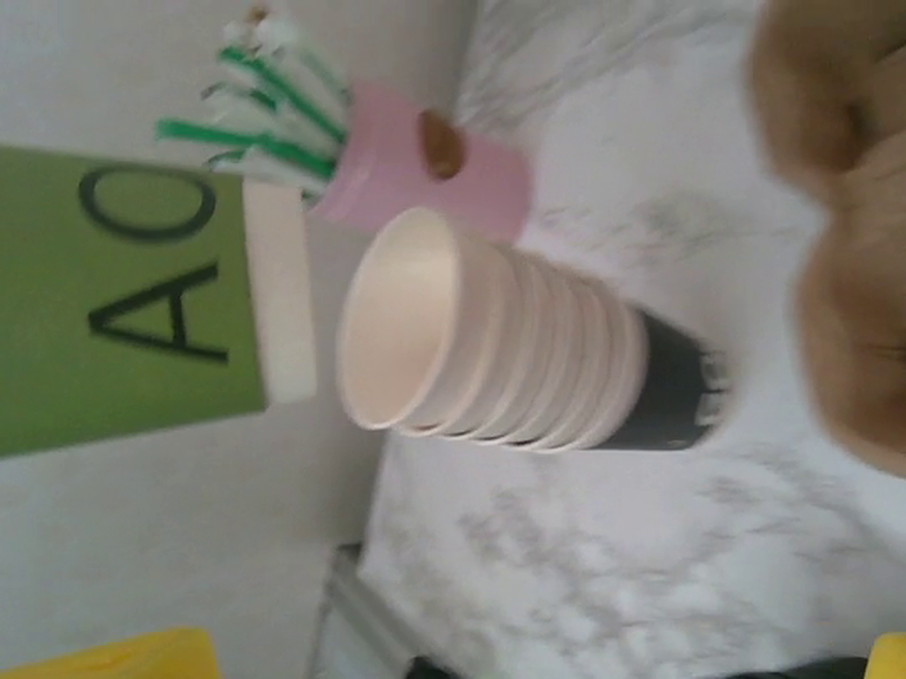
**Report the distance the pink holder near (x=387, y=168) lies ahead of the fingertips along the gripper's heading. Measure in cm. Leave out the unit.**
42.0

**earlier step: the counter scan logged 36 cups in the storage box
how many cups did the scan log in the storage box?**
the scan logged 36 cups in the storage box.

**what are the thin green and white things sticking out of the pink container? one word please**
straws

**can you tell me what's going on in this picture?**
a sideways view of a marble-patterned counter with a stack of paper cups, a pink container of wrapped straws, a green sign and a brown molded object at the edge.

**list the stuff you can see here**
stacked cups, pink container, straws, green sign, brown molded object, marbled counter

